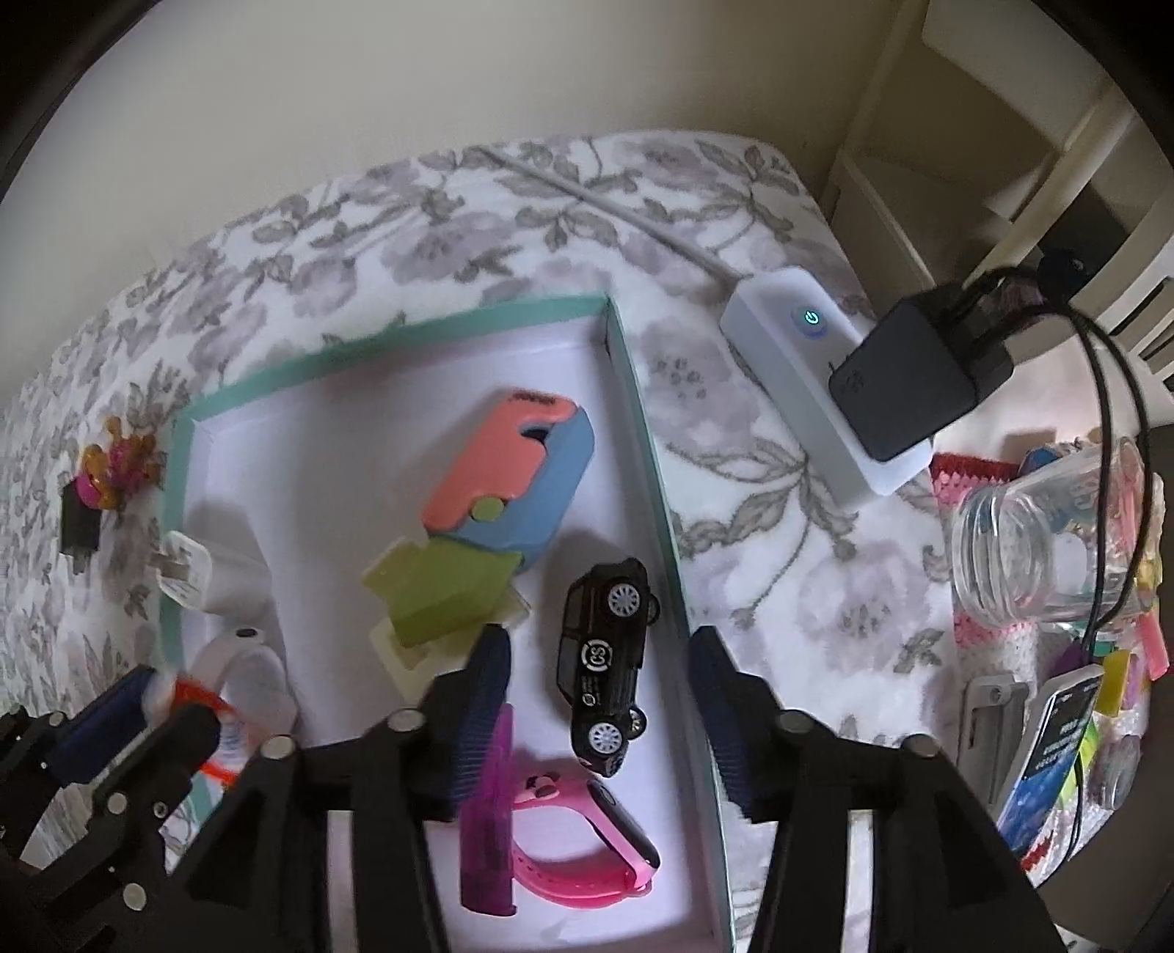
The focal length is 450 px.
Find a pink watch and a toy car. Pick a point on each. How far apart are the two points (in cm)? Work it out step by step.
Pink watch: pixel (617, 878), depth ≈ 13.3 cm
Toy car: pixel (609, 610), depth ≈ 14.0 cm
Offset in the image plane ≈ 11.1 cm
Depth offset = 14.0 - 13.3 = 0.7 cm
Total distance = √(offset in the image plane² + depth offset²) = √(11.1² + 0.7²) = 11.1 cm
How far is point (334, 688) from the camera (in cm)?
15.8
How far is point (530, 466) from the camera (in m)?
0.15
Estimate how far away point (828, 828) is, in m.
0.05
